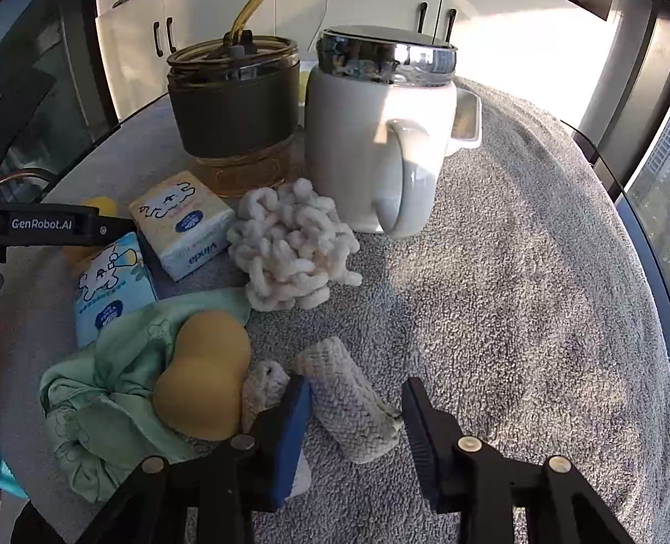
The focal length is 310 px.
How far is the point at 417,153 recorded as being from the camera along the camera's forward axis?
0.416ft

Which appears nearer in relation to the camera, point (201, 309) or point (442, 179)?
point (201, 309)

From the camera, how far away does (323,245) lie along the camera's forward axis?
0.141 metres

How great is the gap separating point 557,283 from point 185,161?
0.327 meters

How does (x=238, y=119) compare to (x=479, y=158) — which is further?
(x=479, y=158)

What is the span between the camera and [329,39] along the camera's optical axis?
123mm

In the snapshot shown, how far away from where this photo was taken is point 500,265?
7.39 inches

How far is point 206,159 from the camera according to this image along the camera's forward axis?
7.41 inches

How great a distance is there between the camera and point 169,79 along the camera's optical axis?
0.148 meters

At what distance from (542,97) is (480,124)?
50.8 centimetres

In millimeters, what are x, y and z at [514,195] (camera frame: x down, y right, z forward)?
(-72, 158, 241)

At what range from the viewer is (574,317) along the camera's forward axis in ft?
0.537

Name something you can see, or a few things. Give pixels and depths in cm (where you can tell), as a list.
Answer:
- white lidded mug (381, 138): 14.4 cm
- rolled white knit cloth (348, 399): 11.7 cm
- tan gourd-shaped sponge (203, 375): 10.6 cm
- green cloth (101, 405)
- dark-sleeved amber tumbler (235, 111): 16.5 cm

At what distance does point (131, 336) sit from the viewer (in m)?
0.108

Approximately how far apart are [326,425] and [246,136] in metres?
0.171

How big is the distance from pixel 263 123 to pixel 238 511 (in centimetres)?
19.5

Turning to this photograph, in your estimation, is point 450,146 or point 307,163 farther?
point 450,146

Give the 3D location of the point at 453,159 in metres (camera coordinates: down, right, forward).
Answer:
(-0.109, 0.110, 0.269)
